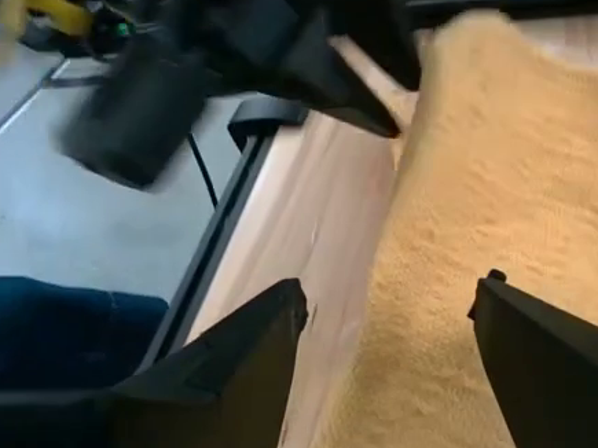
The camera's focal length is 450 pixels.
Note to self: check how much farther pixel [580, 85] is from the camera than pixel [551, 373]. (Unit: cm) Roughly is fine. Digits only.
Answer:
11
Which is nearer to the camera, would you say: pixel [557, 149] or pixel [91, 193]?
Answer:
pixel [557, 149]
With pixel [583, 92] as zero, what's the depth of pixel [534, 29]? (Unit: cm) Roughly is fine. Digits only.
Answer:
13
Quick check: how far is pixel [551, 373] from pixel [557, 149]? (Unit: cm) Roughly is fine. Digits only.
Answer:
13
What depth would a depth sensor at the camera report for pixel [270, 359]? (Unit: cm) Roughly is fine. Digits only.
Answer:
8
Give an estimate of the distance between pixel [534, 29] and pixel [583, 92]. (Unit: cm) Roughly is fine. Digits only.
Answer:
16
